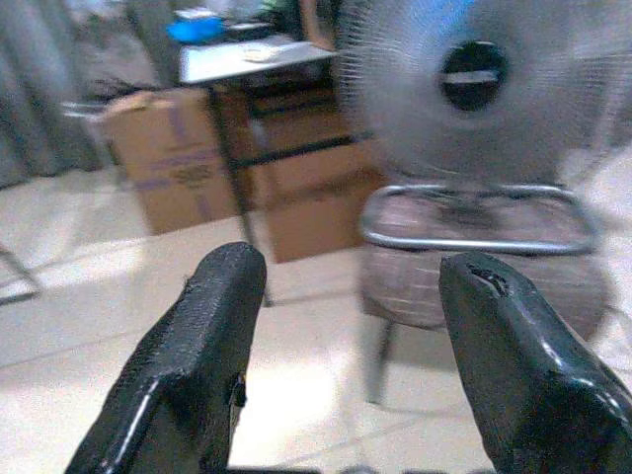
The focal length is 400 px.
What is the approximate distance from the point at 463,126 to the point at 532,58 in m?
0.130

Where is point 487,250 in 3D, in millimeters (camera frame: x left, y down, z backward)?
(-288, 26, -693)

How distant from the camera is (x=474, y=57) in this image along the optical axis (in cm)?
57.5

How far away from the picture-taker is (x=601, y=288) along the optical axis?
0.614 meters

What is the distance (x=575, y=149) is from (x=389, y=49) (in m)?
0.344

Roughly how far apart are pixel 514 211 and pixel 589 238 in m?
0.154

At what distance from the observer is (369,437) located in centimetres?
87.9

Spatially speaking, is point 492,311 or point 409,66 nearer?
point 492,311

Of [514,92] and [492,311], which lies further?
[514,92]

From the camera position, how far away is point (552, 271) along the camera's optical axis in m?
0.643

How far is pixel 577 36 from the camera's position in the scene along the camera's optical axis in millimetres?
573

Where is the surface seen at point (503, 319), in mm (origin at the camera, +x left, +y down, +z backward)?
(-32, 15, -71)

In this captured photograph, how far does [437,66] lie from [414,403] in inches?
28.30

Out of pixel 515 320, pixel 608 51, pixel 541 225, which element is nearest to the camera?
pixel 515 320

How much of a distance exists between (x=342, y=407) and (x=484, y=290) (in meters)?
0.955

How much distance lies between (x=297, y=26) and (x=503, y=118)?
814mm

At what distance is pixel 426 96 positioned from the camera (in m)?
0.625

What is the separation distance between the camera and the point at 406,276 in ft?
2.289

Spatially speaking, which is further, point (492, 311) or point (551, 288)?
point (551, 288)

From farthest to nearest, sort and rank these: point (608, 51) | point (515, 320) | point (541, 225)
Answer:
1. point (541, 225)
2. point (608, 51)
3. point (515, 320)

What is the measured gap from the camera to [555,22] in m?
0.569

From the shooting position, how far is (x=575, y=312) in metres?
0.619

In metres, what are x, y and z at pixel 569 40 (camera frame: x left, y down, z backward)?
(-0.356, -0.275, -0.576)
